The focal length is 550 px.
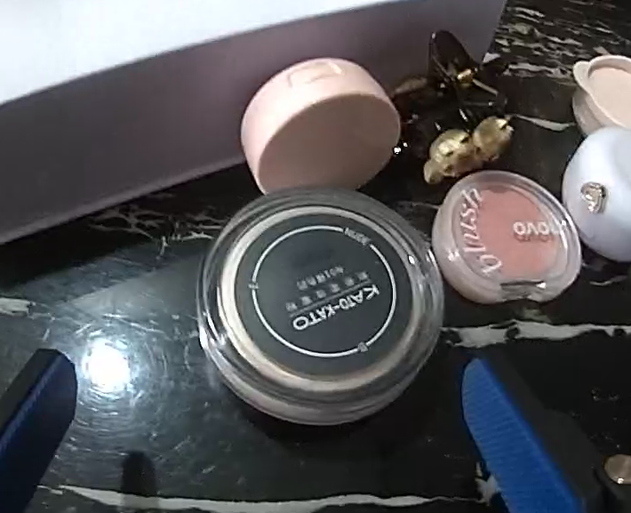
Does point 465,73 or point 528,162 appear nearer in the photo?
point 465,73

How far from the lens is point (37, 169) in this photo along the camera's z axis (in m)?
0.151

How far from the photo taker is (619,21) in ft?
0.944

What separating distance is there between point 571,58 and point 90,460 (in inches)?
11.26

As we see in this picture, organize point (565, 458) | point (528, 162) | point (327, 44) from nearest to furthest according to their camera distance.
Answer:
point (565, 458) < point (327, 44) < point (528, 162)

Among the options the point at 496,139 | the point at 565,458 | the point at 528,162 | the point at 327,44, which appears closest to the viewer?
the point at 565,458

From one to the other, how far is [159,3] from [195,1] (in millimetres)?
18

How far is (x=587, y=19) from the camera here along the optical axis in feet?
0.923

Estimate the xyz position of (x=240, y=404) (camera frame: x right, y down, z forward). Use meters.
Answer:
(-0.021, 0.043, 0.155)

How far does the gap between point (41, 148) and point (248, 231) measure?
6.7cm

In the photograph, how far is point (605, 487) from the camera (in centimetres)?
7.2

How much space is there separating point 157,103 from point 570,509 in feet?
0.484

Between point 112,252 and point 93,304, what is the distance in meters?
0.019

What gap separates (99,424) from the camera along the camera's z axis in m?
0.146

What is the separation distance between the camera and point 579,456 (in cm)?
8.1

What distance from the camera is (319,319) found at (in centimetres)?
13.9

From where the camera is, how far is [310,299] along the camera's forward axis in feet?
0.463

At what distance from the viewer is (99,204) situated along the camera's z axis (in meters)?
0.178

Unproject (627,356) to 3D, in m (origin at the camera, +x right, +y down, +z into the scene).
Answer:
(0.115, 0.039, 0.175)

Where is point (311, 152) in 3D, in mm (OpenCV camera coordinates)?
(-1, -32, 165)

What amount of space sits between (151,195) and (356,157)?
7.3 cm

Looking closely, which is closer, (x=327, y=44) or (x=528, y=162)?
(x=327, y=44)

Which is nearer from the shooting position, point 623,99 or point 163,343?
point 163,343
